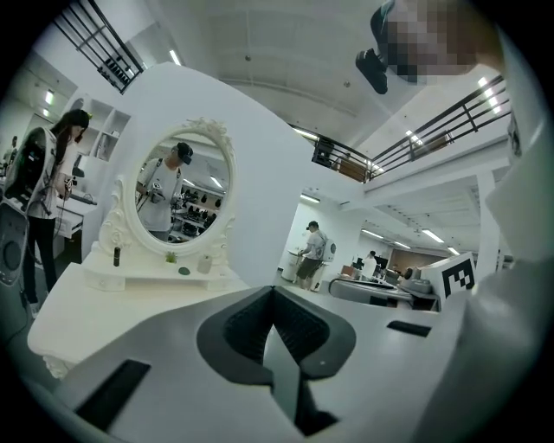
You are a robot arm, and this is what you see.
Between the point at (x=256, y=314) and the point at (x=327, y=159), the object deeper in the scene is the point at (x=327, y=159).
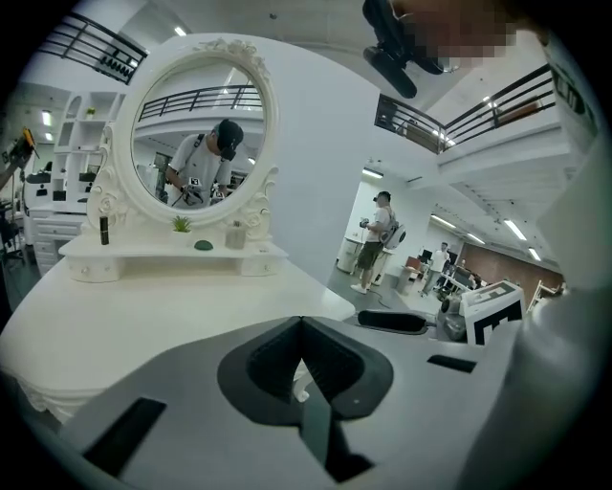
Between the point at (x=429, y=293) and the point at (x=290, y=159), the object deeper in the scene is the point at (x=429, y=293).
